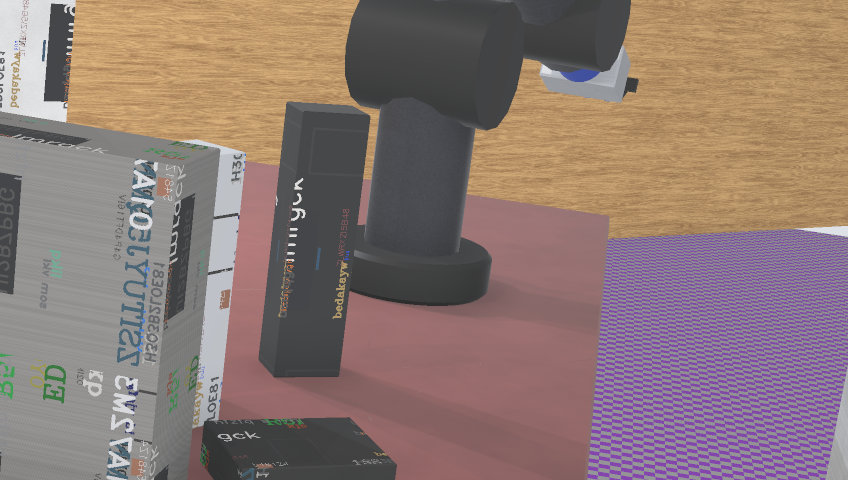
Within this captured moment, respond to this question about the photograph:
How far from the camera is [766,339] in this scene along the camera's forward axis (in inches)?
156.61

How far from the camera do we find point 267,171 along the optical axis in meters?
1.785

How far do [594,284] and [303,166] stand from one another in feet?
1.550

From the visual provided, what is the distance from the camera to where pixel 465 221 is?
1.665 metres

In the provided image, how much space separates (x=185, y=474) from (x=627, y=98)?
396.0cm

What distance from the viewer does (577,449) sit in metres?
1.044

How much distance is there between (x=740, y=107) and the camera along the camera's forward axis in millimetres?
5072

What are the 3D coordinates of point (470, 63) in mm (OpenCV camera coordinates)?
(36, -138, 1283)

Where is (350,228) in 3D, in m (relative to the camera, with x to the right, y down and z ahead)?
(-0.049, -0.008, 1.099)

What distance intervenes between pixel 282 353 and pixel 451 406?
0.119 metres

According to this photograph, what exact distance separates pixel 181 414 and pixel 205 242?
0.094 metres

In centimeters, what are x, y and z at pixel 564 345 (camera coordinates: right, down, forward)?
(10.9, 8.2, 127.2)

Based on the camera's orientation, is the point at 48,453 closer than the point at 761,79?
Yes

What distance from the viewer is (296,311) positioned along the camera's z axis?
1.099 metres

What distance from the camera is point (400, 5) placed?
131.7cm

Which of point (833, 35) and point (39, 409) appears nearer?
point (39, 409)

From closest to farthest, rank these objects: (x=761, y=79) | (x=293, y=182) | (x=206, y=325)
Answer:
1. (x=206, y=325)
2. (x=293, y=182)
3. (x=761, y=79)

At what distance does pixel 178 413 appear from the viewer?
0.877 metres

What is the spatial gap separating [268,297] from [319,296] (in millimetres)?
40

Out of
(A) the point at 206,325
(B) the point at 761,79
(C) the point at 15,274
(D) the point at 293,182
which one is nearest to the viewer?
(C) the point at 15,274

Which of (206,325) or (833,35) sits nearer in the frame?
(206,325)

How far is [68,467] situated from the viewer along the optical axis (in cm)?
85.5

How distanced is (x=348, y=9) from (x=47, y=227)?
3.307 meters
